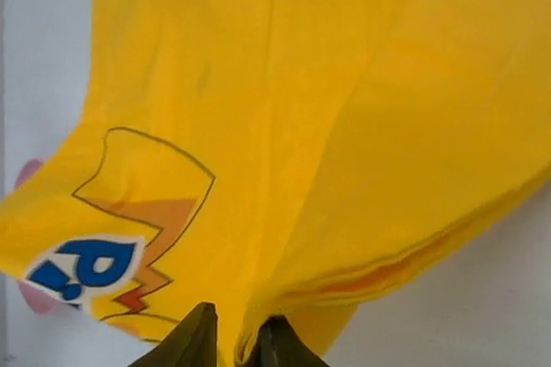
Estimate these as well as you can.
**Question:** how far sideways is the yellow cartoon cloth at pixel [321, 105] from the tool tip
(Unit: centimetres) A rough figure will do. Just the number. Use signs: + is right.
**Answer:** +5

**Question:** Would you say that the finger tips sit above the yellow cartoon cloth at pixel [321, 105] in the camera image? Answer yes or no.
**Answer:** No

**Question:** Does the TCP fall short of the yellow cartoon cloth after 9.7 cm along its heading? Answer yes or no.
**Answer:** Yes

